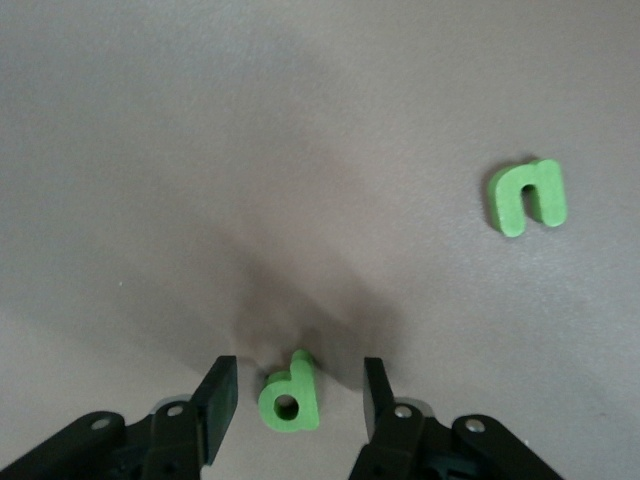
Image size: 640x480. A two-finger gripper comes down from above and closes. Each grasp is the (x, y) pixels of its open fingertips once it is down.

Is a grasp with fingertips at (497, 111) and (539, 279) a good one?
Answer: Yes

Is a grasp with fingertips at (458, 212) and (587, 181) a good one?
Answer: Yes

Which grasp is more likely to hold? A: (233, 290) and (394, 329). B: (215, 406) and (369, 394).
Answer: B

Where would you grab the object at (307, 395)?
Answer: [[236, 391], [343, 388]]

